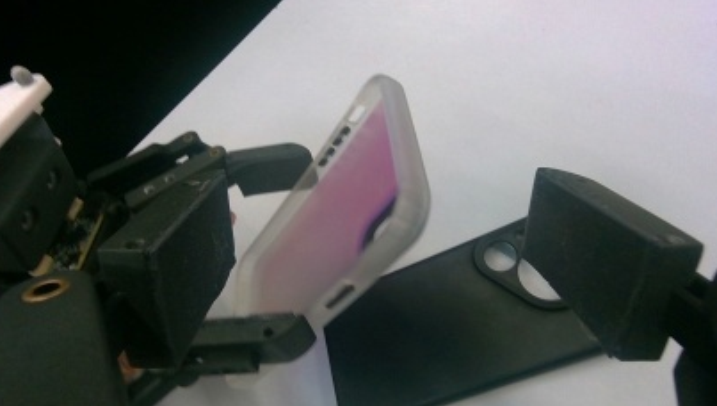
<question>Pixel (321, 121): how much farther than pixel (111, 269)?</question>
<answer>By about 27.9 centimetres.</answer>
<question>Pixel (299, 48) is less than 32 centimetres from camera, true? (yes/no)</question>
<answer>no</answer>
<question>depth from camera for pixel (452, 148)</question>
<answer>It's about 27.7 centimetres away.</answer>
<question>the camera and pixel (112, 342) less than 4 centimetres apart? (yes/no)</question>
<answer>no</answer>
